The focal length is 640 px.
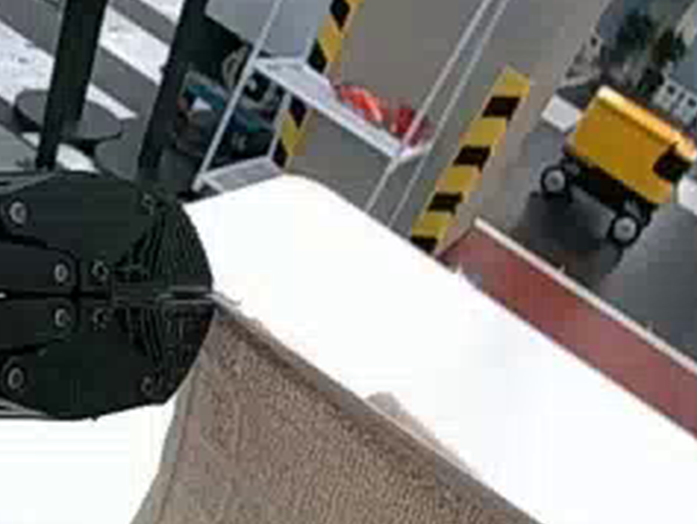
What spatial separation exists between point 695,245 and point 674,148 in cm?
162.6

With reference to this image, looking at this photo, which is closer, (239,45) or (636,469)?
(636,469)

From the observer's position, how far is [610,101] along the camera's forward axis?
3.73 metres

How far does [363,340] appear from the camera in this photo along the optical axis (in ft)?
1.53

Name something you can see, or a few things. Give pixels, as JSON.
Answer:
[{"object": "towel", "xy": [345, 519]}]

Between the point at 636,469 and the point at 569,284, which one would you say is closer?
the point at 636,469

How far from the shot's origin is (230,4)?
2.40 metres

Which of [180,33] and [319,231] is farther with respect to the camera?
[180,33]

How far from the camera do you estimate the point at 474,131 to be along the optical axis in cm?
209.5

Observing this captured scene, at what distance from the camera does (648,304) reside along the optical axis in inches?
128.27

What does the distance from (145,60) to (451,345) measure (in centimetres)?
287.7

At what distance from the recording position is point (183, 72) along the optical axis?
6.559 feet

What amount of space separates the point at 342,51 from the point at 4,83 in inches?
44.40

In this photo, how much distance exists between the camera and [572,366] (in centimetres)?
56.5

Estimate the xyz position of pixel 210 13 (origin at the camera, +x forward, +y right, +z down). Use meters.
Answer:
(2.464, -0.499, -0.914)

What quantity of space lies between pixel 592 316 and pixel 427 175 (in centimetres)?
116.9

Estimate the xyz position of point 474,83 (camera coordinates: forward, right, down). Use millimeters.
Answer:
(2042, 410, -571)

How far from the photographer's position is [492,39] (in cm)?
198.7
